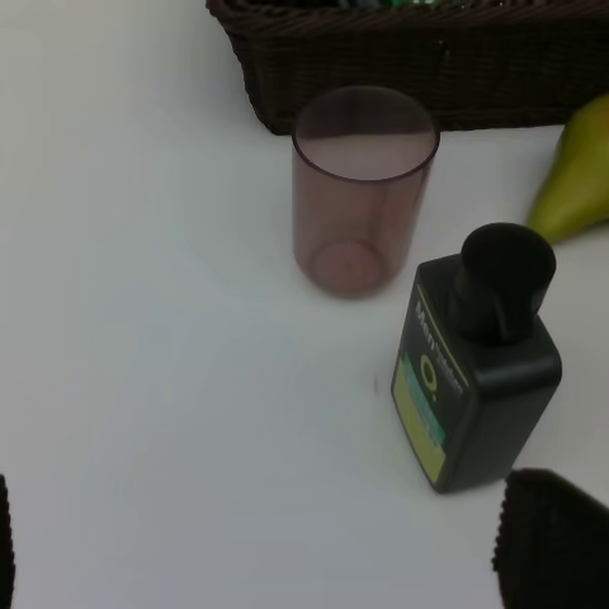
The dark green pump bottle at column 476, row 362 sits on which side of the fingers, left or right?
right
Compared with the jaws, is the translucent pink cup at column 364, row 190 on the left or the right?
right
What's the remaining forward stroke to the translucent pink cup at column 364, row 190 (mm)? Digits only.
228
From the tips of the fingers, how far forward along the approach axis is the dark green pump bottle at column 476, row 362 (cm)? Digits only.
13.8
